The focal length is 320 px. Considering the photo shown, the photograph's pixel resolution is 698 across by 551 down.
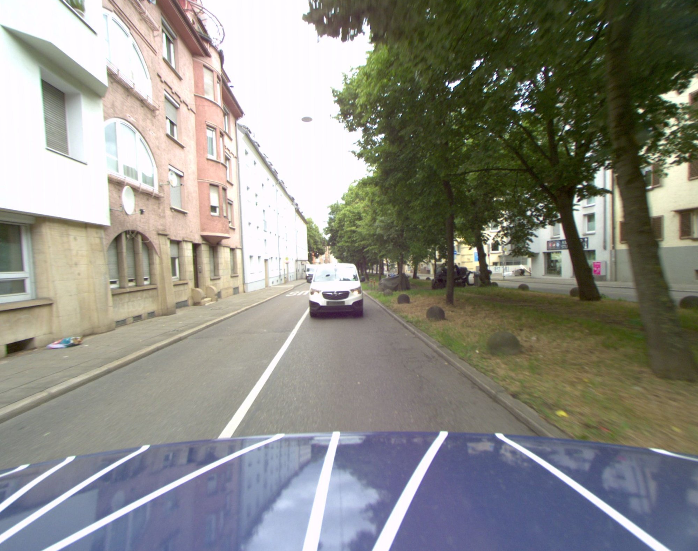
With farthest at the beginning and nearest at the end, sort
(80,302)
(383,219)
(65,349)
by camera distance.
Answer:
(383,219) → (80,302) → (65,349)

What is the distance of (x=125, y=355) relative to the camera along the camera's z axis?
6648 mm

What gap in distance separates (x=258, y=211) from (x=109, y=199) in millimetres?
19300

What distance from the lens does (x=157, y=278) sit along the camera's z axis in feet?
39.1

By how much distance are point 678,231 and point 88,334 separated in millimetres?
26601

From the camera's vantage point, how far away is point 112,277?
31.0 feet

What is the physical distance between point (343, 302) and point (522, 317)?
522 centimetres

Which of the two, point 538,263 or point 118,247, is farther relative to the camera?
point 538,263

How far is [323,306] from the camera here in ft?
32.2

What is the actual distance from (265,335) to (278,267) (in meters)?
29.8

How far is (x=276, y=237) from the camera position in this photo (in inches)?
1421

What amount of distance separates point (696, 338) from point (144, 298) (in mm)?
14061

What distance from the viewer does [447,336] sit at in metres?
6.99

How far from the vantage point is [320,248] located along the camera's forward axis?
79.2 metres

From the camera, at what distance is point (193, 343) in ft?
26.5

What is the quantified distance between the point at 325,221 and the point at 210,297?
23038mm

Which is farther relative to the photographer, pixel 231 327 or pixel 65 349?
pixel 231 327

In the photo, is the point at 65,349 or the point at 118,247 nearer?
the point at 65,349

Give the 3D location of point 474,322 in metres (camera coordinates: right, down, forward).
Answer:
(3.20, 1.21, 8.33)

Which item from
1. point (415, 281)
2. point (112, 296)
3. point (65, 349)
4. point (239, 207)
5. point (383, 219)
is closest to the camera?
point (65, 349)

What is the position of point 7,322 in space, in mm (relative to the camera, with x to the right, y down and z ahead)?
(-6817, 947, 6067)

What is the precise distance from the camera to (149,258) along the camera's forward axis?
11257mm

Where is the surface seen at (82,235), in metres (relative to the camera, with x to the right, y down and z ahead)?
(-6.98, -1.05, 8.01)
